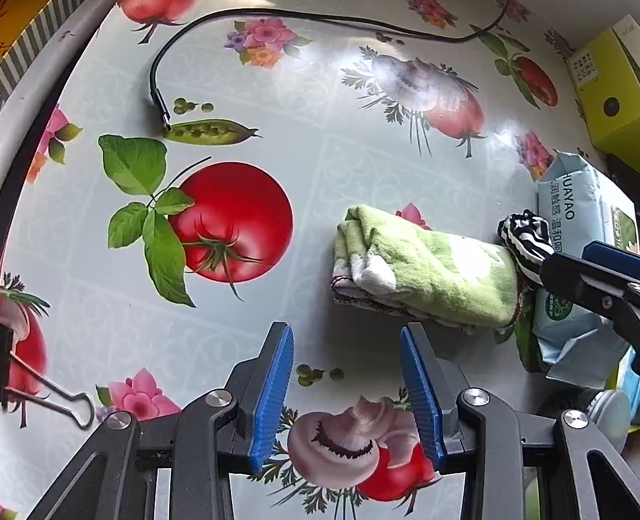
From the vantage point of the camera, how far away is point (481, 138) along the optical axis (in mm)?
238

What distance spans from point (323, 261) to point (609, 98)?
1.288 ft

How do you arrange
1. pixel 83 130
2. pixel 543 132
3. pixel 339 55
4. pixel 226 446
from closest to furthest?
pixel 226 446 → pixel 83 130 → pixel 339 55 → pixel 543 132

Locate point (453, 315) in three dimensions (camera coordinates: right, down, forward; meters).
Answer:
(0.068, 0.029, 0.165)

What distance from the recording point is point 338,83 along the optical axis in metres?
0.214

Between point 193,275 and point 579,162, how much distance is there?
11.03 inches

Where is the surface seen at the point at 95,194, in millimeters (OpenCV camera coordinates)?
(-130, -36, 163)

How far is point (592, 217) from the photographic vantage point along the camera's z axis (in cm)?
18.4

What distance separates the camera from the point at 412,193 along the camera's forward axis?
0.212m

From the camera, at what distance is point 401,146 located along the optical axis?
21.6 centimetres

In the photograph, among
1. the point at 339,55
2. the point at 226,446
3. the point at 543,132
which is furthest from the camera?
the point at 543,132

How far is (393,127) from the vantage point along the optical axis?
8.55 inches

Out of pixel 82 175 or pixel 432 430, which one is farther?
pixel 82 175

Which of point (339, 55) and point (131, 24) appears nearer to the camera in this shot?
point (131, 24)

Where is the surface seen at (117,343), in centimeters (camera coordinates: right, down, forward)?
(-10.8, 4.5, 15.6)

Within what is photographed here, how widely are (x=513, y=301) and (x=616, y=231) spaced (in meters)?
0.109

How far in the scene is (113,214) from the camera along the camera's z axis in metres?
0.165

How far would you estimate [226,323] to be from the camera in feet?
0.566

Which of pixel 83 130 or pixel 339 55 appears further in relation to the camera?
pixel 339 55

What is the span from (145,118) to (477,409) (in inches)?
8.52

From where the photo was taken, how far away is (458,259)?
6.93 inches

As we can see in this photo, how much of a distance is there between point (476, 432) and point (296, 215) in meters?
0.149

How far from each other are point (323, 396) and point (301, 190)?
0.381 feet
